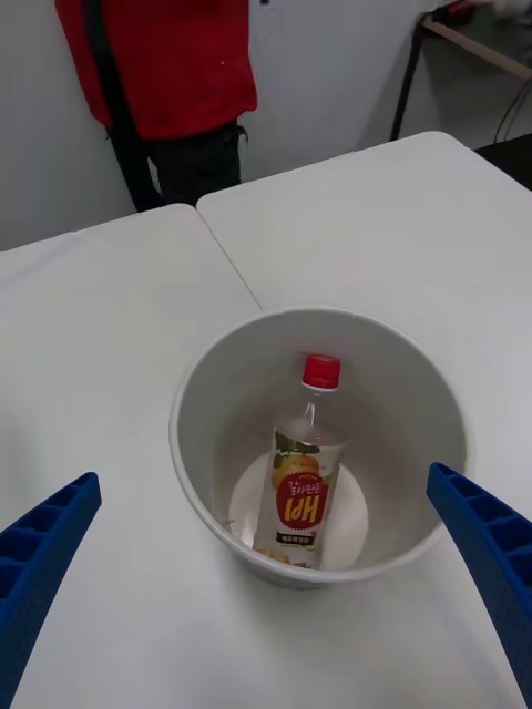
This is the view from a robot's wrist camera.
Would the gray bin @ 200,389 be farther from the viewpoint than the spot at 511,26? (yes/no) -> No
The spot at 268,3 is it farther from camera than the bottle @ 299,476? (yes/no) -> Yes
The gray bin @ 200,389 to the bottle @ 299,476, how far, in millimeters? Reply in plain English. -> As the crow flies, the gray bin @ 200,389 to the bottle @ 299,476 is 119 mm.
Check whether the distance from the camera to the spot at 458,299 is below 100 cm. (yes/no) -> Yes
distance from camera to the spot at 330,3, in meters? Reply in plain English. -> The camera is separated from the spot at 330,3 by 1.463 m.
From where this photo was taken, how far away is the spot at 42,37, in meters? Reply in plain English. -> The range from the camera to the spot at 42,37 is 1.173 m.
